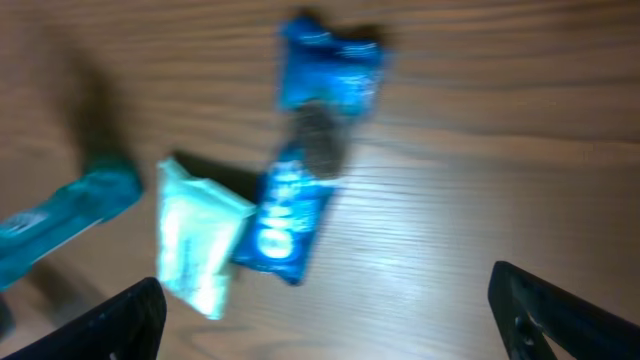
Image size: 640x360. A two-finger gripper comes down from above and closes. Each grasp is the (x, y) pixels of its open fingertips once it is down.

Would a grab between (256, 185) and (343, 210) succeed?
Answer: Yes

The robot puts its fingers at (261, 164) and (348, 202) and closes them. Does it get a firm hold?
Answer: Yes

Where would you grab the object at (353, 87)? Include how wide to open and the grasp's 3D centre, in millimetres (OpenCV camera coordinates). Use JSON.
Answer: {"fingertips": [[245, 178], [348, 236]], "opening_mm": 88, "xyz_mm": [-15, 21, 240]}

